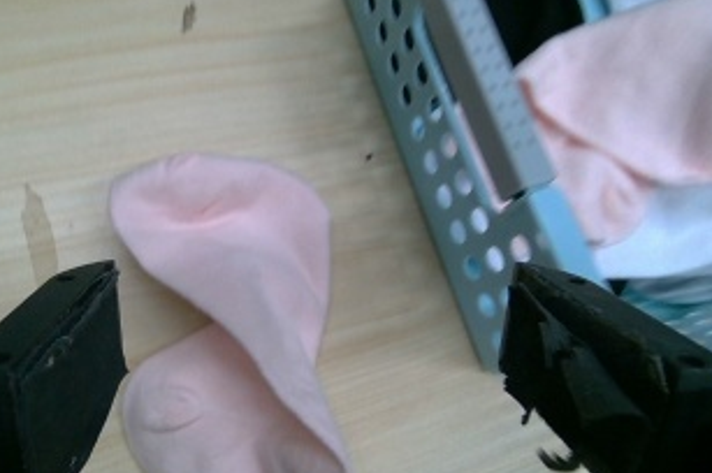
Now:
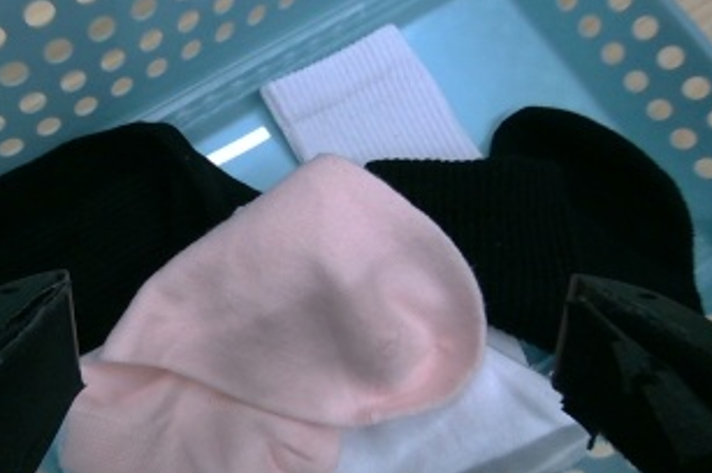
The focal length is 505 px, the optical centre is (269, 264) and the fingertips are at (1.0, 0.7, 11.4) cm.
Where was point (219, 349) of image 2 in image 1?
[587, 102]
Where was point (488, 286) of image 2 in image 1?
out of view
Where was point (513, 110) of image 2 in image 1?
out of view
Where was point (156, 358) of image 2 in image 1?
[537, 98]
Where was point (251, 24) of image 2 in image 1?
out of view
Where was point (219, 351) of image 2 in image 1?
[589, 104]
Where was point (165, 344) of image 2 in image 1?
[548, 90]
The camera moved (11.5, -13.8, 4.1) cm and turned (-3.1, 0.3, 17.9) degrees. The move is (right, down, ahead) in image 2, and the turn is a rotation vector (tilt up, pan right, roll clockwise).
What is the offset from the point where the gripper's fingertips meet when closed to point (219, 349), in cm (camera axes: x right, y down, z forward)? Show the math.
Match in image 1: (587, 102)
Lens distortion: small
Without the rotation = (587, 102) rotated by (3.1, -0.3, -17.9) degrees = (520, -20)
Parallax in y = -20 - 349 = -369 px
Pixels from centre = -20 - 264 = -284 px
Depth = (focal length · move down - pixels from centre · move ahead) / parallax = (505 · (-13.8) - (-284) · 4.1) / (-369) = (-6969 - (-1164.4)) / (-369) = -5804.6 / (-369) = 15.7 cm
Right of the camera = (x - centre x) · depth / focal length = (219 - 269) · 15.7 / 505 = -1.6 cm
Down from the camera = (y - centre y) · depth / focal length = (349 - 264) · 15.7 / 505 = 2.6 cm
Offset = (right, down, depth) - fingertips = (-1.6, 2.6, 15.7) - (1.0, 0.7, 11.4) = (-2.6, 1.9, 4.3) cm
Would closing now pinch that exact spot? no
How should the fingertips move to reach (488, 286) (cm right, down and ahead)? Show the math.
Match in image 1: out of view, so can't triangulate
Depth by eye ≈ 16.3 cm
Right of the camera = (x - centre x) · depth / focal length = (488 - 269) · 16.3 / 505 = 7.1 cm
Down from the camera = (y - centre y) · depth / focal length = (286 - 264) · 16.3 / 505 = 0.7 cm
Offset = (right, down, depth) - fingertips = (7.1, 0.7, 16.3) - (1.0, 0.7, 11.4) = (6.1, 0.0, 4.9) cm
Would closing now pinch that exact spot? no
